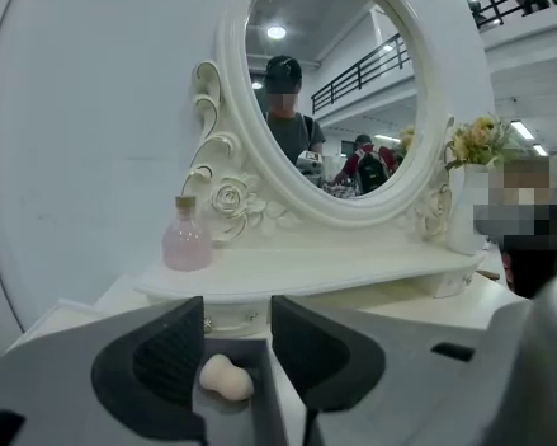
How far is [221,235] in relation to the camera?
32.3 cm

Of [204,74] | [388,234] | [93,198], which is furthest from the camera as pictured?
[388,234]

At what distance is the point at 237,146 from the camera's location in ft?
0.936

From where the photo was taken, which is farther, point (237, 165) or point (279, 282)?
point (237, 165)

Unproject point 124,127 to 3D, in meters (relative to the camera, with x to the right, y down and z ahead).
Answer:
(-0.284, -0.180, 0.259)

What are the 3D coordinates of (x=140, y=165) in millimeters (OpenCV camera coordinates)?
(-256, -106, 287)

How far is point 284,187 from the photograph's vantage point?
1.056 feet

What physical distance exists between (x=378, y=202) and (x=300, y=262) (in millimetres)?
208

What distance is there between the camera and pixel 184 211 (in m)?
0.246

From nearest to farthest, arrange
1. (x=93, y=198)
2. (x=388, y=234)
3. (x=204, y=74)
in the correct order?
1. (x=204, y=74)
2. (x=93, y=198)
3. (x=388, y=234)

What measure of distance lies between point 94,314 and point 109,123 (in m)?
0.342

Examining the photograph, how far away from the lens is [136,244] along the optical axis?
1.063 feet

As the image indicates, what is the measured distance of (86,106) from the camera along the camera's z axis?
8.63 inches

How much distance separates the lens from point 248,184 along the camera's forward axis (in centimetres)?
31.2

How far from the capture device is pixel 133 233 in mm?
317

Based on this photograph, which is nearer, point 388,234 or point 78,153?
point 78,153

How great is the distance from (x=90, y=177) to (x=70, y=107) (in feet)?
0.557

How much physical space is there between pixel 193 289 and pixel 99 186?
0.995 feet

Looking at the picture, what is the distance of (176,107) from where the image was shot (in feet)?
0.889

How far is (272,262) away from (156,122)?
32.6 centimetres

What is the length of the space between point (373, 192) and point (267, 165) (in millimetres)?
251

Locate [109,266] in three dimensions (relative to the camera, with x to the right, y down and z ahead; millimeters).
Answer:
(-368, 109, 321)
